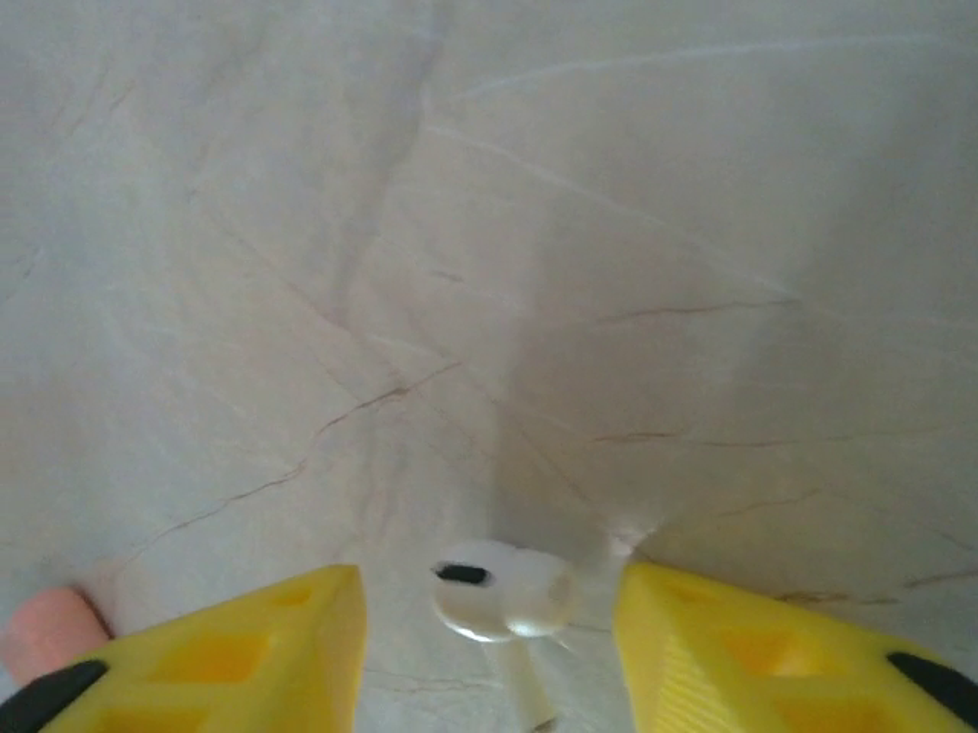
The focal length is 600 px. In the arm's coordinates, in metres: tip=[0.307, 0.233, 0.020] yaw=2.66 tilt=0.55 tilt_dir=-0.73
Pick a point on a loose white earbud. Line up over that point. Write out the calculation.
Loose white earbud: pixel (497, 596)
Where the gripper would land: (491, 594)
Gap right in the picture ≈ 0.002 m
Gap up in the picture ≈ 0.001 m
Picture right, in the arm's axes = (cos(yaw), sin(yaw)) = (cos(2.66), sin(2.66)) = (-0.886, 0.463)
Picture up, in the arm's axes = (-sin(yaw), cos(yaw)) = (-0.463, -0.886)
Move = gap right × picture right + gap up × picture up = 0.002 × (-0.886, 0.463) + 0.001 × (-0.463, -0.886) = (-0.002, 0.000) m
Goal = tip + move = (0.307, 0.233) + (-0.002, 0.000) = (0.305, 0.233) m
Distance to move = √((-0.002)² + 0.000²) = 0.002 m
Lined up before the move (within 0.02 m)? 0.002 < 0.02, so yes
